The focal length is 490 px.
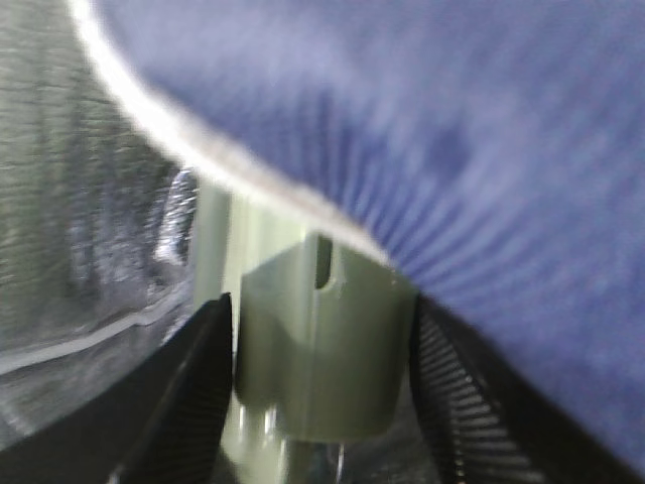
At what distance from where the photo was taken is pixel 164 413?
0.072m

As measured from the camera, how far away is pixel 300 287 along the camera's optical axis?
0.338 ft

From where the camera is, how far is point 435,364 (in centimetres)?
9.8

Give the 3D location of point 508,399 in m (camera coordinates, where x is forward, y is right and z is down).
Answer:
(0.075, 0.028, 0.027)

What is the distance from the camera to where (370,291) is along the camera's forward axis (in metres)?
0.104

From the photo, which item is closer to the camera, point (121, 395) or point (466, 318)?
point (121, 395)

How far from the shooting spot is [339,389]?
4.10 inches

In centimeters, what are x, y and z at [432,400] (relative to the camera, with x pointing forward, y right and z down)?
(10.1, 2.2, 3.6)

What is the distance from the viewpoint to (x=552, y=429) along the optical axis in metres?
0.067

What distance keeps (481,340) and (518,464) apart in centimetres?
3.6

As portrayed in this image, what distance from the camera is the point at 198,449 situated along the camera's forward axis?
0.090m

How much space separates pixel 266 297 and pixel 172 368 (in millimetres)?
27

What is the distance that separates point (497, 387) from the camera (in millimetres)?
79

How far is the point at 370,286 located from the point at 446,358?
2.1 centimetres

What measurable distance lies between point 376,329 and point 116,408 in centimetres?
5.3

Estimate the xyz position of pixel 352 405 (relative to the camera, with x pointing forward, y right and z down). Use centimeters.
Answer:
(10.5, 0.6, 3.9)

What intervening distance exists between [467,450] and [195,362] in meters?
0.048

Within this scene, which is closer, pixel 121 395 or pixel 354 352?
pixel 121 395

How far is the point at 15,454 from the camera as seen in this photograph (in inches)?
2.43

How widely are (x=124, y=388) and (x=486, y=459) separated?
0.185 ft

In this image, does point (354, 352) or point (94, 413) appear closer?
point (94, 413)
